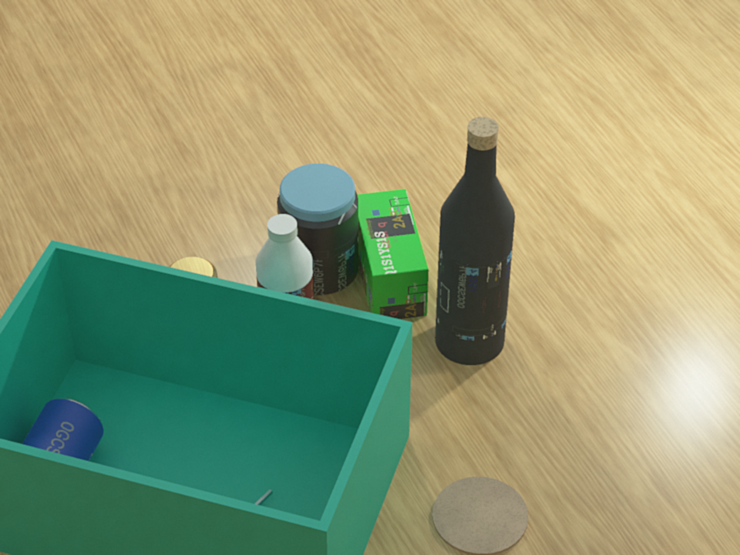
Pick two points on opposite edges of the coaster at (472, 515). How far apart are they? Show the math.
Actual size ≈ 9.4 cm
Edges: (432, 515), (527, 515)
Apparent size = 527 - 432 = 95 px
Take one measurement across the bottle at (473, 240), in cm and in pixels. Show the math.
Actual size ≈ 7.6 cm
Edges: (438, 238), (513, 243)
Apparent size = √((513 - 438)² + (243 - 238)²) = 75 px
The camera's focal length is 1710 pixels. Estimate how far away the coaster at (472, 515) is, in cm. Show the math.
Distance = focal length × actual size / apparent size = 1710 × 9.4 / 95 = 169.2 cm
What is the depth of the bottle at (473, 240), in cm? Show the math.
Distance = focal length × actual size / apparent size = 1710 × 7.6 / 75 = 173.3 cm
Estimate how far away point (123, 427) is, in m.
1.76
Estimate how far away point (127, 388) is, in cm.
180.3
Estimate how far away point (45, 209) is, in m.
2.00
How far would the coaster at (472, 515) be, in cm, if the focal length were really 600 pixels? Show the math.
Distance = focal length × actual size / apparent size = 600 × 9.4 / 95 = 59.4 cm
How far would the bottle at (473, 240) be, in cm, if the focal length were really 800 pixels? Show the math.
Distance = focal length × actual size / apparent size = 800 × 7.6 / 75 = 81.1 cm
